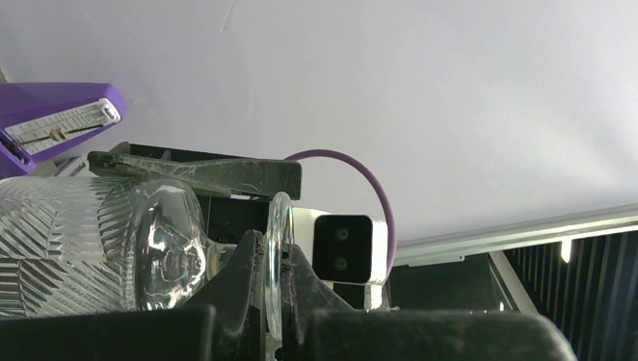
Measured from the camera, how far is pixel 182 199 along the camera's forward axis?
0.538 ft

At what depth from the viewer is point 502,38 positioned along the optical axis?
60.4 centimetres

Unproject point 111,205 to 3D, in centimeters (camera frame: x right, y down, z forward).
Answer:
(-7.7, 0.9, 14.8)

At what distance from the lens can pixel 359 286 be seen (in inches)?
9.67

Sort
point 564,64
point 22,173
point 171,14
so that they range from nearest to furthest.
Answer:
point 22,173 → point 171,14 → point 564,64

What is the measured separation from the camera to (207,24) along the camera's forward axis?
57.8cm

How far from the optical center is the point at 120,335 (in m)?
0.032

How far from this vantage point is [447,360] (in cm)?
3.3

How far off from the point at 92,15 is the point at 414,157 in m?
0.525

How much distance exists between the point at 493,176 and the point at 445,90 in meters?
0.180

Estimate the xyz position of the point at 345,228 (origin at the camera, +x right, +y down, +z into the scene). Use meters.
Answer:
(0.016, 0.030, 0.257)

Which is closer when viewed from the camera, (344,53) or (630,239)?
(344,53)

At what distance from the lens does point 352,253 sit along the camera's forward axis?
25.2cm

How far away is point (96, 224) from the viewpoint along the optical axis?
145mm

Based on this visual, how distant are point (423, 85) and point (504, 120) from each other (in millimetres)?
143

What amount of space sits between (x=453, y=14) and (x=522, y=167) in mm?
280

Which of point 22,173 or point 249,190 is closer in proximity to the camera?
point 249,190

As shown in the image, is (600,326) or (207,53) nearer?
(207,53)

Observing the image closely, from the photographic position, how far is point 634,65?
24.83 inches

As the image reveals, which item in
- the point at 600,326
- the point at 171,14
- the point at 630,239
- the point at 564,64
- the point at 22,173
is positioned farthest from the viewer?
the point at 600,326

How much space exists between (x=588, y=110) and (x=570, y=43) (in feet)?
0.371

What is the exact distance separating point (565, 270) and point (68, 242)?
4.280 meters

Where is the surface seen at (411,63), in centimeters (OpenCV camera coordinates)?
(13.0, -16.8, 61.5)
